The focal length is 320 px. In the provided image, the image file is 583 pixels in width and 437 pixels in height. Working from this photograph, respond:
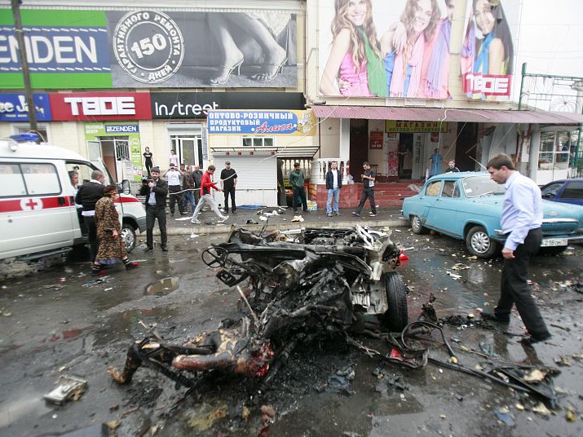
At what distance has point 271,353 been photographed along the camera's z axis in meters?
2.52

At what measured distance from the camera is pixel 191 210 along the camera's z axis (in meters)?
12.5

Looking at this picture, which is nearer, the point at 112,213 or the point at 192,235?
the point at 112,213

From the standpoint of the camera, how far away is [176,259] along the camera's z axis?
22.8ft

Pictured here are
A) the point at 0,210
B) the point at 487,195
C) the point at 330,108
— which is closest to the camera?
the point at 0,210

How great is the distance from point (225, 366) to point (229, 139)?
12898mm

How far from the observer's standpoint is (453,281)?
5277 millimetres

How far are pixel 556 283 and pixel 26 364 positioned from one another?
23.7 ft

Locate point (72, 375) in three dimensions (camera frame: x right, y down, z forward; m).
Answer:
(-2.10, 1.51, 3.03)

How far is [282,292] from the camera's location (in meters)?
2.93

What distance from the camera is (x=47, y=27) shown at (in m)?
13.9

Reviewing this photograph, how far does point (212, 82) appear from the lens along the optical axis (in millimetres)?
14785

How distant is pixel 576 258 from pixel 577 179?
6.57ft

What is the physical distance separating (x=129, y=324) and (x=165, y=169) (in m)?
12.2

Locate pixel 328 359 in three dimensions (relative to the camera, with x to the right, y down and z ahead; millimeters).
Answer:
(364, 1409, 3138)

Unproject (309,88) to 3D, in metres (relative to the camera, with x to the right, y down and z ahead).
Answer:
(0.80, -5.83, 14.14)

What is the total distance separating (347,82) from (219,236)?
8971mm

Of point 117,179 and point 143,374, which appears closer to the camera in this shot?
point 143,374

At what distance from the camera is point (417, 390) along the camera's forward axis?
2720mm

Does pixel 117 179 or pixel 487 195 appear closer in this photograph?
pixel 487 195

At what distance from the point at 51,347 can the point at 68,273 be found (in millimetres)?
3079

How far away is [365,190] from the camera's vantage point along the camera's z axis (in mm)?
10967

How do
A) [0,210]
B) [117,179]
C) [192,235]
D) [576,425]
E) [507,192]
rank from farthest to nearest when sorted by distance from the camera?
1. [117,179]
2. [192,235]
3. [0,210]
4. [507,192]
5. [576,425]
